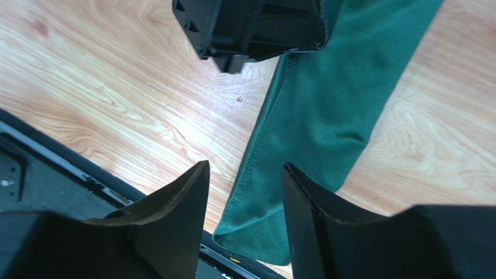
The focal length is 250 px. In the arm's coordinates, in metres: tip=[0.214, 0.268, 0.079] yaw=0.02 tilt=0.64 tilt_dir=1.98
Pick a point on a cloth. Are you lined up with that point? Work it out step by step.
Cloth: at (333, 84)
Where the gripper would land if lowered vertically: (262, 140)
Error right in the picture ≈ 0.050 m
Error up in the picture ≈ 0.044 m
Picture right, in the arm's axes = (cos(yaw), sin(yaw)) = (cos(0.02), sin(0.02)) = (1.000, 0.020)
Picture up, in the arm's axes = (-sin(yaw), cos(yaw)) = (-0.020, 1.000)
Move = error right × picture right + error up × picture up = 0.050 × (1.000, 0.020) + 0.044 × (-0.020, 1.000) = (0.049, 0.045) m
Target = tip + move = (0.214, 0.268) + (0.049, 0.045) = (0.263, 0.313) m
Length of the move = √(0.049² + 0.045²) = 0.067 m
Lined up (within 0.02 m)? 0.067 ≥ 0.02, so no
